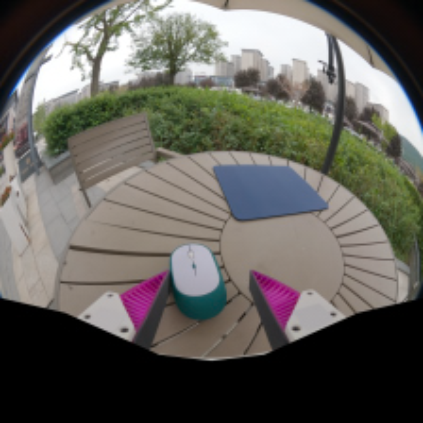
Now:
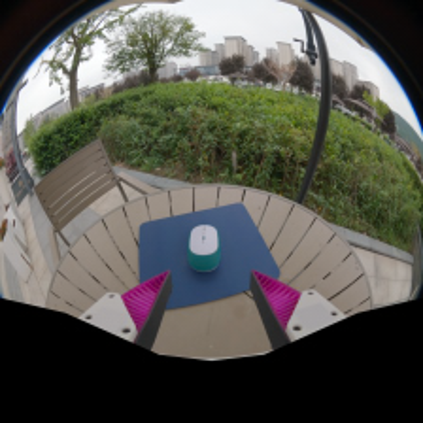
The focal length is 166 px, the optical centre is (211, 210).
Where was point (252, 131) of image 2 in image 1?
[271, 137]
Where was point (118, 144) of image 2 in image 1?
hidden
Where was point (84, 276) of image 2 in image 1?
[150, 199]
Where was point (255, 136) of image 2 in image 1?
[274, 142]
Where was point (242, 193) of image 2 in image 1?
[287, 163]
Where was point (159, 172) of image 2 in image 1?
hidden
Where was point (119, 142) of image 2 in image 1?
hidden
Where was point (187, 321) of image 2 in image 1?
[278, 227]
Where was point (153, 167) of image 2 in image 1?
hidden
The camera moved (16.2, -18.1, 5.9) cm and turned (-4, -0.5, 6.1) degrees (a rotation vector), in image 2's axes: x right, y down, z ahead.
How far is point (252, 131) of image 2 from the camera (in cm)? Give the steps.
Match in image 1: (271, 137)
Lens distortion: too large to triangulate
Depth by eye ≈ 129.1 cm
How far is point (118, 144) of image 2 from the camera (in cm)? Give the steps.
Match in image 1: hidden, so can't triangulate
Depth by eye ≈ 198.6 cm
